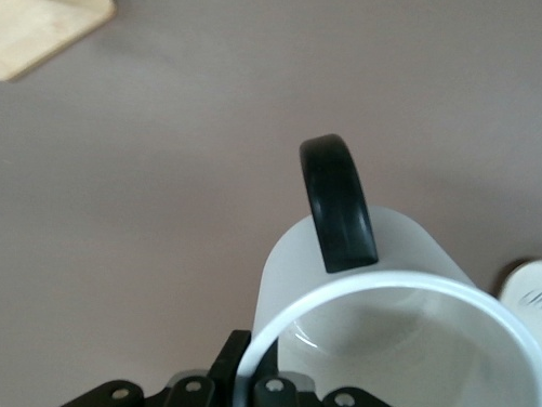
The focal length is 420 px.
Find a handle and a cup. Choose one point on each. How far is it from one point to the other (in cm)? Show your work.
Handle: pixel (331, 179), depth: about 12.1 cm
Cup: pixel (367, 307), depth: about 20.4 cm
Gap in the image plane: about 6.3 cm
Depth gap = 20.4 - 12.1 = 8.3 cm
Distance = sqrt(gap in the image plane^2 + depth gap^2) = sqrt(6.3^2 + 8.3^2) = 10.4 cm
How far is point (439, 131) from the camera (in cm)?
44.3
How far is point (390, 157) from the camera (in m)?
0.45
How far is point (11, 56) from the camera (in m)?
0.45
